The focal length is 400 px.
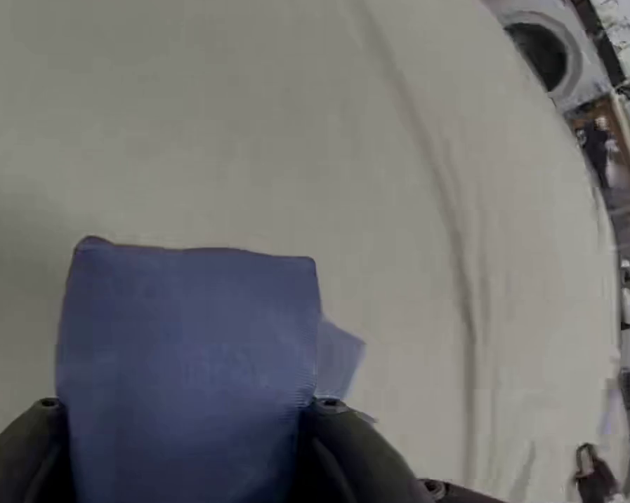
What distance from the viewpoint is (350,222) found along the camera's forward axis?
302 millimetres

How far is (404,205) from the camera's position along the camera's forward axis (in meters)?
0.354

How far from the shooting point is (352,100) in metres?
0.334

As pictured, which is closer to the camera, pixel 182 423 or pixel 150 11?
pixel 182 423

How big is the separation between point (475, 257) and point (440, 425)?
180 mm

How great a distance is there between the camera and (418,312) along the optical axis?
34.6 centimetres

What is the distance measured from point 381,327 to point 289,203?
0.399 ft

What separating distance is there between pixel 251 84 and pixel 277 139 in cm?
4.4

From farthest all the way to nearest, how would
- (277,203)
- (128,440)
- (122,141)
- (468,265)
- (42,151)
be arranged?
(468,265), (277,203), (122,141), (42,151), (128,440)

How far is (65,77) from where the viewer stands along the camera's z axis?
0.561 ft

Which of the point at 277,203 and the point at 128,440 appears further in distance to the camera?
the point at 277,203

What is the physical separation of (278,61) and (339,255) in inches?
6.00

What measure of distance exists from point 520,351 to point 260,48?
0.489 metres

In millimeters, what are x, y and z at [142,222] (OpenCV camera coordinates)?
(-89, -14, 193)

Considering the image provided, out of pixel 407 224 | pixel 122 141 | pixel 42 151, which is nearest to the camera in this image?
pixel 42 151

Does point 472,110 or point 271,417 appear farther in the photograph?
point 472,110

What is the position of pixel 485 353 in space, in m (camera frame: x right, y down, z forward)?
(0.196, 0.114, 0.428)

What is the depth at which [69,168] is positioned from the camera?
16.9cm

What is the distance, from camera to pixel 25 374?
0.142 meters

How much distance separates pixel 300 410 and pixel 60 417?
0.060m

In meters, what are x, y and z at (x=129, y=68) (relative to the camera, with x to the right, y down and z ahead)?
(-0.104, -0.108, 0.198)

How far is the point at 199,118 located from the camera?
0.227 m

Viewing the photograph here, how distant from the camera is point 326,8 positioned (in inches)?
13.44
